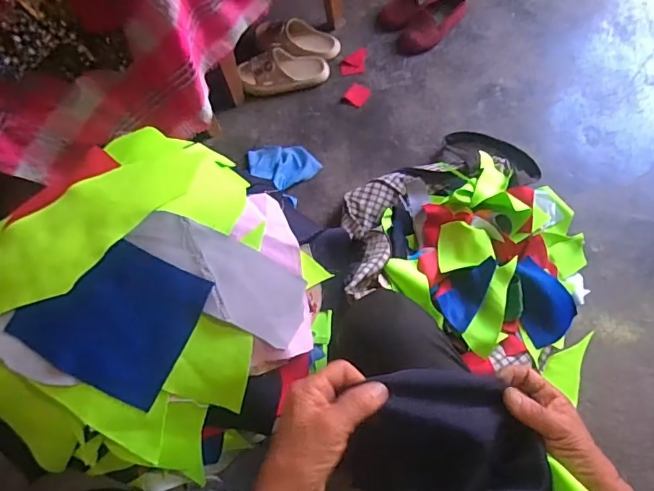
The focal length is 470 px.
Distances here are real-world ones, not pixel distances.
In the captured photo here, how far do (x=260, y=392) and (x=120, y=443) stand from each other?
123 millimetres

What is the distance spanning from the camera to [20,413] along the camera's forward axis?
427 millimetres

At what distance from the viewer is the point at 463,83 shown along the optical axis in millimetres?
1113

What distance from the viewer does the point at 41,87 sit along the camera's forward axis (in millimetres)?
740

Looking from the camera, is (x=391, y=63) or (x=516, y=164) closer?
(x=516, y=164)

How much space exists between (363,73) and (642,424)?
37.56 inches

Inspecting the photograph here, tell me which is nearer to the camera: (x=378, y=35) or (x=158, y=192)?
(x=158, y=192)

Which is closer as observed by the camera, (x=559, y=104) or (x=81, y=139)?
(x=81, y=139)

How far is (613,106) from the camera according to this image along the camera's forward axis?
106.0 centimetres

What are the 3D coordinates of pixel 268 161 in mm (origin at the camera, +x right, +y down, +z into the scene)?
(-127, -186, 1044)

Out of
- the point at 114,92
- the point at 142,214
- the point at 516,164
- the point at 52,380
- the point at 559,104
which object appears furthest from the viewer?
the point at 559,104

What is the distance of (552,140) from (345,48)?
1.824 ft

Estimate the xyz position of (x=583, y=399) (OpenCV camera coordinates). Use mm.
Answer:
(469, 281, 818)

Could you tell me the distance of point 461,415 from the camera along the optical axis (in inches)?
15.08

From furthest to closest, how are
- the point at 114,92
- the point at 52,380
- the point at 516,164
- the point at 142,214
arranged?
the point at 516,164
the point at 114,92
the point at 142,214
the point at 52,380

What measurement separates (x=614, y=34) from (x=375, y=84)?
2.154 feet

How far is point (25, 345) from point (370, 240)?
0.557 meters

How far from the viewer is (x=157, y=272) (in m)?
0.432

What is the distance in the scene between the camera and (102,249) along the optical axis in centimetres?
44.9

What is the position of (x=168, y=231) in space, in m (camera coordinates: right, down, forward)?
(-0.146, -0.013, 0.448)

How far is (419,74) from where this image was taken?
1132 millimetres

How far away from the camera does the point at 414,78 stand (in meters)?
1.127

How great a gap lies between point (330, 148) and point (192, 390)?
0.738 m
